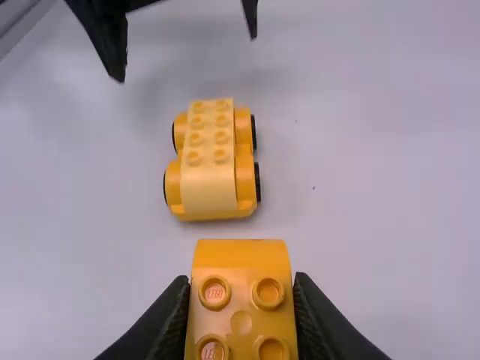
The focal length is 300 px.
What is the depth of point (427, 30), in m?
0.312
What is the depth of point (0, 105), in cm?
29.9
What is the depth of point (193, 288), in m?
0.088
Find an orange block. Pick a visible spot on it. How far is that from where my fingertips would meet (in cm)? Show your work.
Where the fingertips would meet: at (242, 291), depth ≈ 9.5 cm
Orange block: at (240, 254), depth ≈ 9.4 cm
Ahead = object depth - fingertip depth = 9.4 - 9.5 = -0.1 cm
Right of the fingertips ≈ -0.1 cm
Down from the fingertips ≈ -1.2 cm
Total distance = √(ahead² + right² + down²) = √((-0.1)² + (-0.1)² + (-1.2)²) = 1.2 cm
